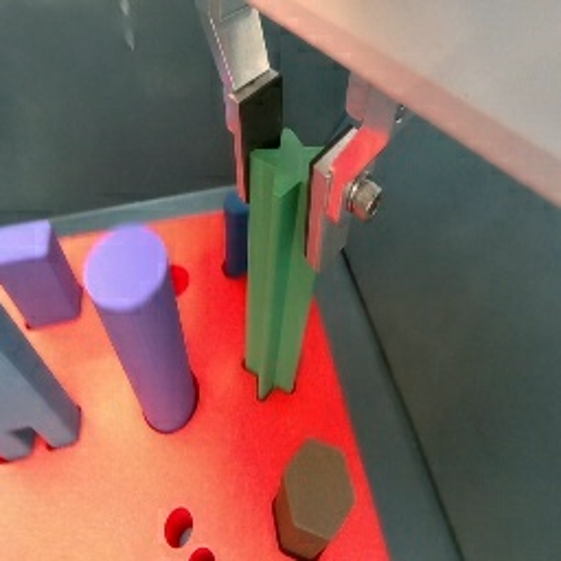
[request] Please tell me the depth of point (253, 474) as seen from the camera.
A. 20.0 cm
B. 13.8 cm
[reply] A
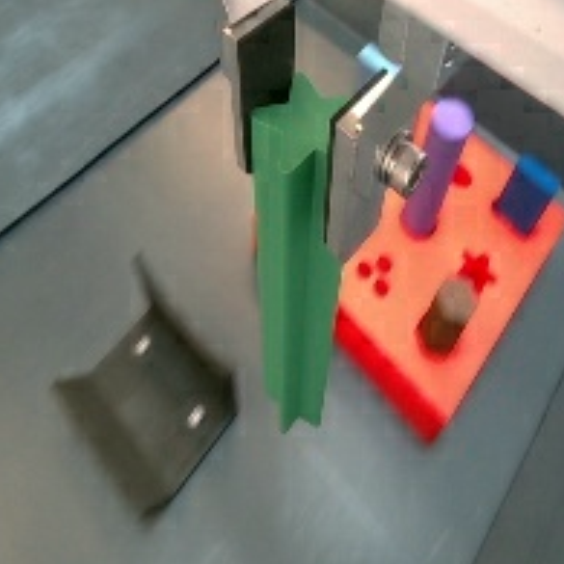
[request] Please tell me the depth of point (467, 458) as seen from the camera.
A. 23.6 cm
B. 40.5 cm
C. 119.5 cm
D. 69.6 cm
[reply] B
